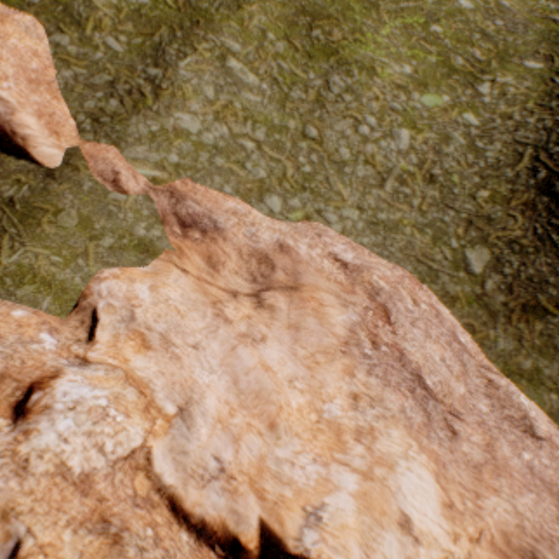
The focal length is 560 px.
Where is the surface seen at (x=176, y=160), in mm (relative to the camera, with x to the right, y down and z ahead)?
(-4795, -5424, 24811)

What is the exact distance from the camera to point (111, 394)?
55.9 ft

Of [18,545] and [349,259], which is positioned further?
[349,259]

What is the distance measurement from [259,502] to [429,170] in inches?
776

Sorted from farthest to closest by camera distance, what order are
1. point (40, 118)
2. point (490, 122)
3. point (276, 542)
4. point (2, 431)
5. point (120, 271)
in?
point (490, 122)
point (40, 118)
point (120, 271)
point (276, 542)
point (2, 431)

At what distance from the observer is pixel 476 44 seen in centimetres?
3638

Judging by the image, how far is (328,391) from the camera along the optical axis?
67.4 ft

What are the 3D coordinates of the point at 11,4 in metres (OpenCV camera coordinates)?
(-14.11, -14.43, 27.43)

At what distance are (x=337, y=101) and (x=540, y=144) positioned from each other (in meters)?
11.0

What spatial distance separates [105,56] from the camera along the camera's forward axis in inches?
1070

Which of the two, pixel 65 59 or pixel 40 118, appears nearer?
pixel 40 118

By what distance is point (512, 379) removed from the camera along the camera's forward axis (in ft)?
83.7

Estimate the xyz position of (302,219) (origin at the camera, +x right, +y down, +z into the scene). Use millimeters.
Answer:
(967, -2815, 26161)

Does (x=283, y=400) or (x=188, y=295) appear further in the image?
(x=188, y=295)

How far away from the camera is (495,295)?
27268 millimetres

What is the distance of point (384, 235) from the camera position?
90.1 feet

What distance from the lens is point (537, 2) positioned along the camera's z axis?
144 feet

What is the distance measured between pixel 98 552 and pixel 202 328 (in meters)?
8.77

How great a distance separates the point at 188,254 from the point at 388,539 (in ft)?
41.6

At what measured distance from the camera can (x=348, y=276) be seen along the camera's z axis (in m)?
24.0

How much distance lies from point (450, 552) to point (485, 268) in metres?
13.8

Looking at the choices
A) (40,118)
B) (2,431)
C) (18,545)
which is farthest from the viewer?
(40,118)

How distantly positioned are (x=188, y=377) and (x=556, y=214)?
20541mm
